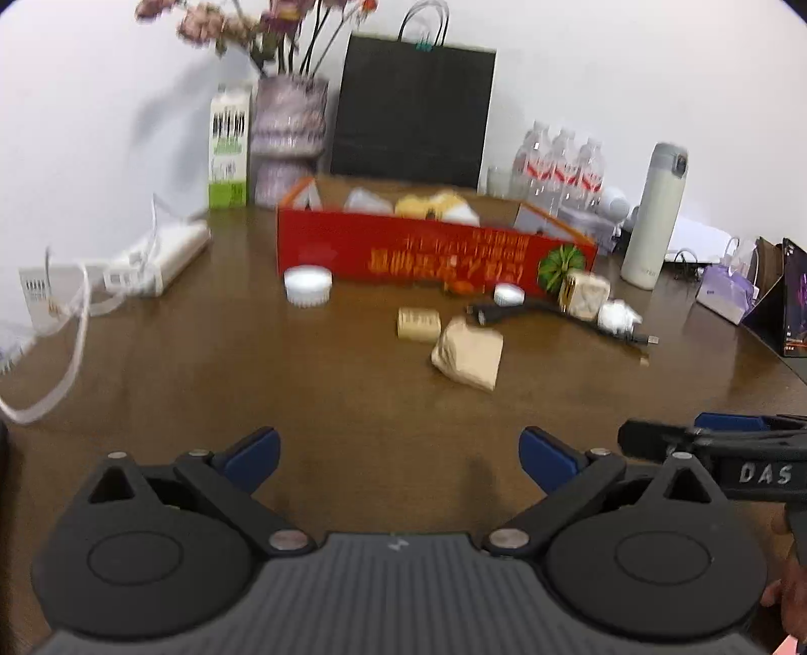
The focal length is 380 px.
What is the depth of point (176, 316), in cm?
27.1
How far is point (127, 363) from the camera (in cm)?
21.2
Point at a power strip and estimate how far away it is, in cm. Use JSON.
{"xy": [180, 242], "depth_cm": 34.1}
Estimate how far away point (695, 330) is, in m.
0.388
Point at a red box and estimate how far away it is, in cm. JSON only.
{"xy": [357, 246], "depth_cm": 33.7}
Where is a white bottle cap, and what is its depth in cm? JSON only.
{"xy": [309, 285], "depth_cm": 30.4}
